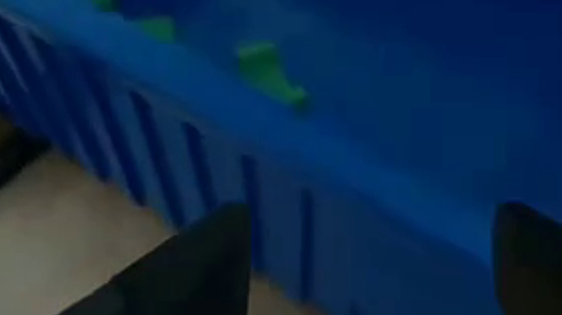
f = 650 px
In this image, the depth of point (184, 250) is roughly 8.8 cm.
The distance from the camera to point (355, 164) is 20.9 cm.
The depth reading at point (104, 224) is 44.2 cm.
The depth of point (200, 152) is 28.7 cm.
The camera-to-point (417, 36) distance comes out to 49.5 cm.
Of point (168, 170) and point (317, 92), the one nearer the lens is point (168, 170).
